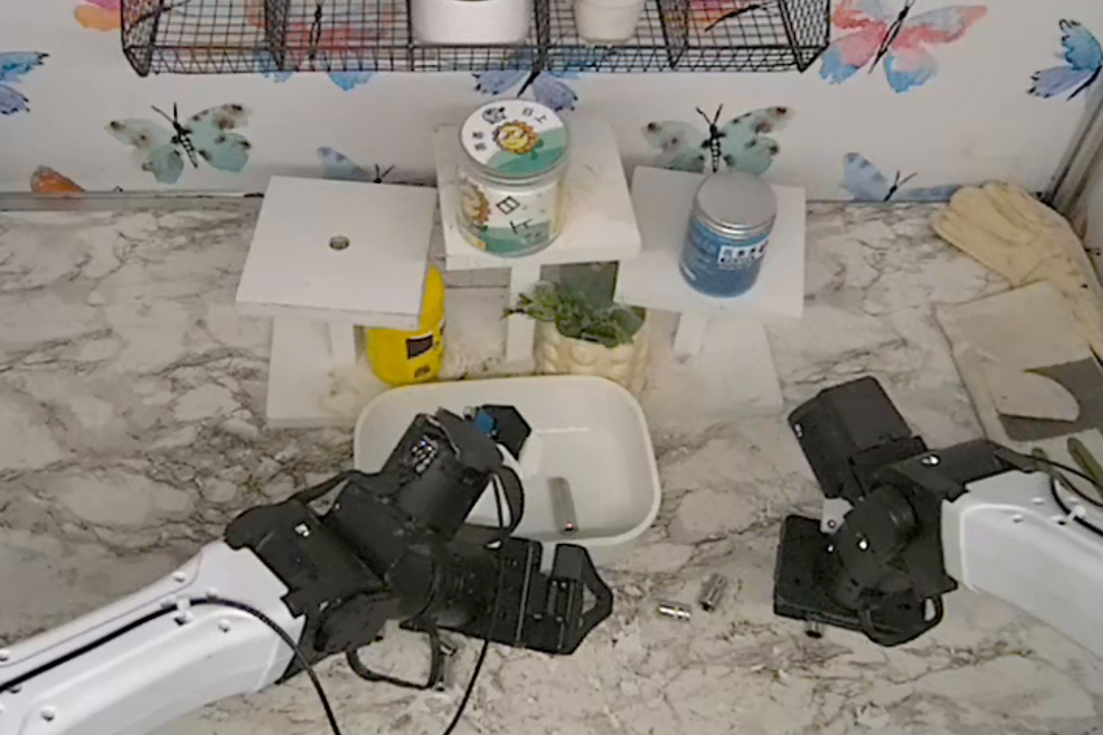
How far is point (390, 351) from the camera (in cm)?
102.5
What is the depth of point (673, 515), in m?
1.004
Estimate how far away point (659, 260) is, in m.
0.974
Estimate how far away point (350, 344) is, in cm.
105.2
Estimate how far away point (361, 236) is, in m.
0.984
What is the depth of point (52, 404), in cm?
108.0
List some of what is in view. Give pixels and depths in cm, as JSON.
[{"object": "grey patterned work glove", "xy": [1027, 355], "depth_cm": 110.7}, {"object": "white display stand", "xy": [350, 280], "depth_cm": 96.4}, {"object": "beige work glove", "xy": [1013, 227], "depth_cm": 120.5}, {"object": "green lidded jar", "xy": [511, 153], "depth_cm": 83.1}, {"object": "white storage box", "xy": [591, 457], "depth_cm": 104.4}, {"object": "yellow bottle", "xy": [417, 356], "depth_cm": 102.7}]
